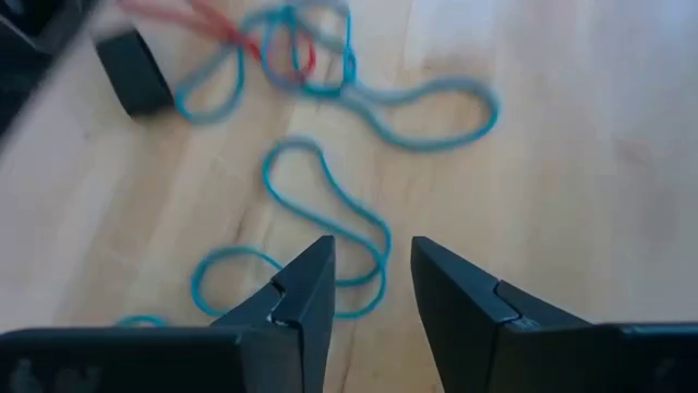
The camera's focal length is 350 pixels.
camera to the spot at pixel 140,138 distance pls
Options: 344 millimetres | 83 millimetres | 168 millimetres
168 millimetres

which one closer to camera, the spot at pixel 143,32 or the spot at pixel 383,83?
Options: the spot at pixel 143,32 | the spot at pixel 383,83
the spot at pixel 383,83

Need depth of the spot at pixel 426,188 from the camera.
Options: 81 millimetres | 459 millimetres | 258 millimetres | 145 millimetres
145 millimetres

Next, the distance between the spot at pixel 320,203 and the spot at pixel 358,105.
Options: 108 millimetres | 75 millimetres | 51 millimetres | 156 millimetres
51 millimetres

From the camera's point of view, is the spot at pixel 358,105 more than 400 millimetres away?
Options: Yes | No
No

Distance of the spot at pixel 143,32 relative to the spot at pixel 140,138?
Options: 49 millimetres | 32 millimetres | 74 millimetres
74 millimetres

